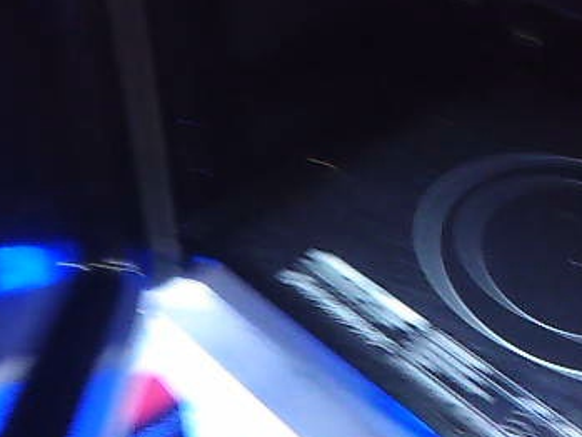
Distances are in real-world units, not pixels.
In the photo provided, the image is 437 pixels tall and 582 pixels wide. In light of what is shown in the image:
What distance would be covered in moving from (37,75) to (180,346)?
153 millimetres

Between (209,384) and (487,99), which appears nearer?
(209,384)

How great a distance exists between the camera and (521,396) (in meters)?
0.321

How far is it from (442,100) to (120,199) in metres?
0.229

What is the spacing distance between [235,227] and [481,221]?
13.1 cm

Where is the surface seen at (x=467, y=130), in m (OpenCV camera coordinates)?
(0.109, -0.054, 0.460)

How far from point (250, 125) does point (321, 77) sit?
55mm

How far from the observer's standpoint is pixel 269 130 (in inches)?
15.67

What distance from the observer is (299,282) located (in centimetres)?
37.1

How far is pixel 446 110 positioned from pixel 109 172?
0.755 ft

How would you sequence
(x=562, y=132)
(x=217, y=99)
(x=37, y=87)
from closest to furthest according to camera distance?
(x=37, y=87), (x=217, y=99), (x=562, y=132)

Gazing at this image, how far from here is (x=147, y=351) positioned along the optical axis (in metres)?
0.389

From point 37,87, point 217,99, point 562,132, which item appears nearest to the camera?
point 37,87

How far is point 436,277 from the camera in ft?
1.221

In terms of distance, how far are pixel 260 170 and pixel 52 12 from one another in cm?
15.5

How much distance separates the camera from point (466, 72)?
0.508m

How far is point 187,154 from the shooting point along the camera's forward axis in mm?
365

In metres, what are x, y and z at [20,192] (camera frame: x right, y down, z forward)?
(-0.108, -0.010, 0.312)

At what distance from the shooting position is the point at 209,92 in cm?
35.4

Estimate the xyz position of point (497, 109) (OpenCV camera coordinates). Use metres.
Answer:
(0.132, -0.070, 0.478)

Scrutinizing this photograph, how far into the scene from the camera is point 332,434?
1.100 ft

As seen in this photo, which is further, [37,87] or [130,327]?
[130,327]

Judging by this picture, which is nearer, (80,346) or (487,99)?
(80,346)
